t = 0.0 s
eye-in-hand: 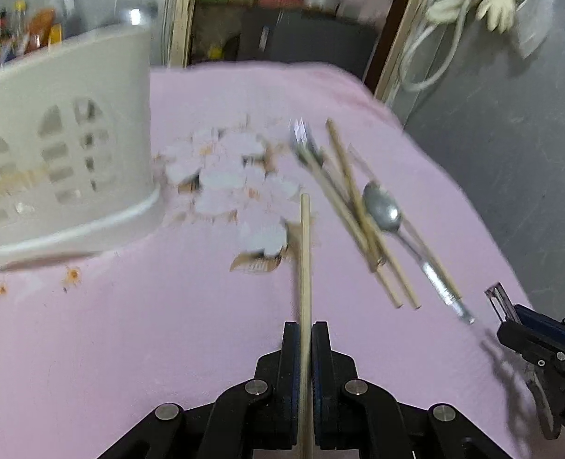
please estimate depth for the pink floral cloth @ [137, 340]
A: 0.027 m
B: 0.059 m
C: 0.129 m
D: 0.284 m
C
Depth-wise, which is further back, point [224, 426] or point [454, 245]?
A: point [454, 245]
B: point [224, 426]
A
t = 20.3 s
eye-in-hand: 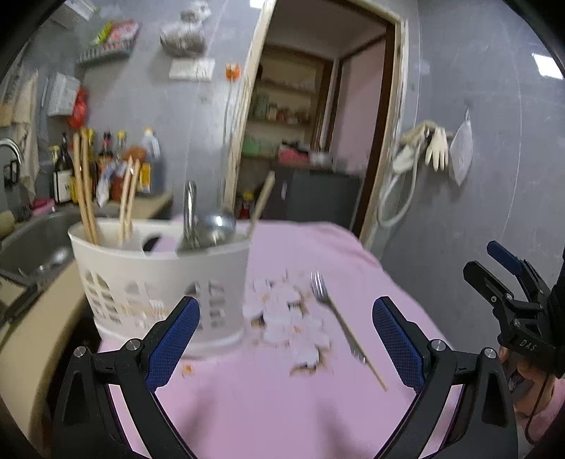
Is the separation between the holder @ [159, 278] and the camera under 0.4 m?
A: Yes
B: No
A
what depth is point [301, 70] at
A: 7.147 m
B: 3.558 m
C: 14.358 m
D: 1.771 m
D
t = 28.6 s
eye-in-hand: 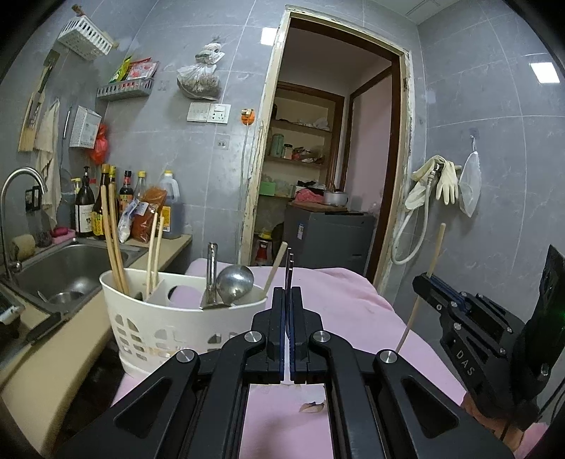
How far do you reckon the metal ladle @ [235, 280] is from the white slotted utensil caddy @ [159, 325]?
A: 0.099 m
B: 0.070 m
A
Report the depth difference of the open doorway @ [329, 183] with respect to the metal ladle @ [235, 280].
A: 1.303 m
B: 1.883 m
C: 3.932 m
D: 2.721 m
B
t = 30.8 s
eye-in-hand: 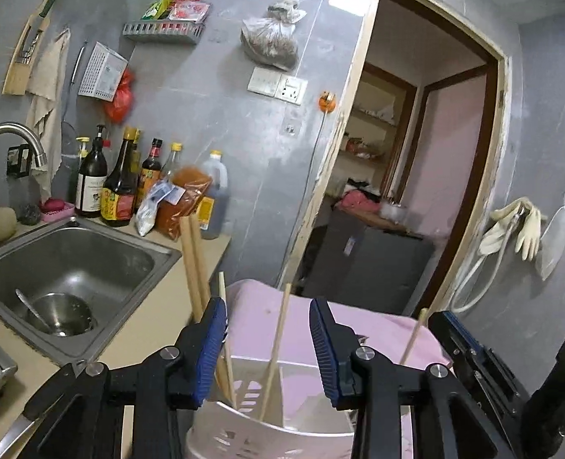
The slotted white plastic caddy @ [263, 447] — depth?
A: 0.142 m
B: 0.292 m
A
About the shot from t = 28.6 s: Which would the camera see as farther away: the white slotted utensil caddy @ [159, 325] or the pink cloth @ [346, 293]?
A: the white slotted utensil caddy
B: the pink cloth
B
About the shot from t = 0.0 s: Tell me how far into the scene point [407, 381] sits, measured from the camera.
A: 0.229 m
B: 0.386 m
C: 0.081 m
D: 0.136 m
D
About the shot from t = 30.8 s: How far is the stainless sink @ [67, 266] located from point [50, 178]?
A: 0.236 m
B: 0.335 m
A
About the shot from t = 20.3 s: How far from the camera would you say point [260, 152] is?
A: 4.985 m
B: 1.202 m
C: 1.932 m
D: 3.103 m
C
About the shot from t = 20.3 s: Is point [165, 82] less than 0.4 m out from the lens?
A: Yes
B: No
B
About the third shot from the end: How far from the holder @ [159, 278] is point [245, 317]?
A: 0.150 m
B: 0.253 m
A
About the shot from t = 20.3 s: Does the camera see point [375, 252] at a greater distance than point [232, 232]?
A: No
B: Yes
B
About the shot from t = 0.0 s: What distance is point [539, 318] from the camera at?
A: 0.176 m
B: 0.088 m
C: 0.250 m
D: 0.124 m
D
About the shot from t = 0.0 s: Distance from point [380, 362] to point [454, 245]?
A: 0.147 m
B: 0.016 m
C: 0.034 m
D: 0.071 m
A
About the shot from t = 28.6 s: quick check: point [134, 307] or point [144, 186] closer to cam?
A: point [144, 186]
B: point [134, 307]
B
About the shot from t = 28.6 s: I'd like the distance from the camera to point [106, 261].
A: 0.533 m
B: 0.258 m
A
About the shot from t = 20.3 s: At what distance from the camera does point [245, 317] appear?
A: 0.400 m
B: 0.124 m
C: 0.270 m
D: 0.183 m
C
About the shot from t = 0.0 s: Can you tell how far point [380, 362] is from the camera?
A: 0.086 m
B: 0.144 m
B
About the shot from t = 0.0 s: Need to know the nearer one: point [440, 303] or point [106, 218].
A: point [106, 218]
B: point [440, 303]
A
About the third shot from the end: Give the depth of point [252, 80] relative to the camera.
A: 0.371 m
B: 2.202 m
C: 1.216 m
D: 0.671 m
D
